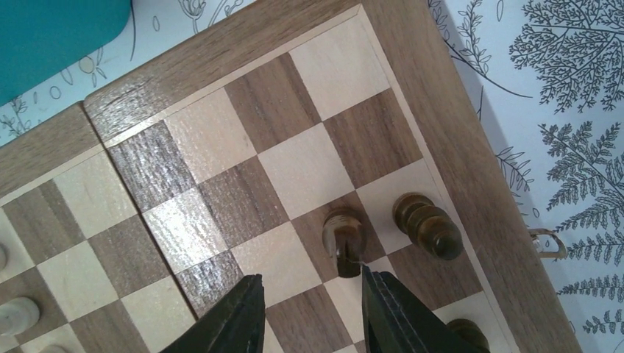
Counting only the direction the gripper points, the dark turned pawn at x=423, y=220 is ahead of the jaw tips by 0.013 meters.
With respect to the gripper tips, the lateral displacement of the dark turned pawn at x=423, y=220 is 0.032 meters to the right.
The up/down offset of the dark turned pawn at x=423, y=220 from the tool axis, in the gripper frame, is 0.017 meters up.
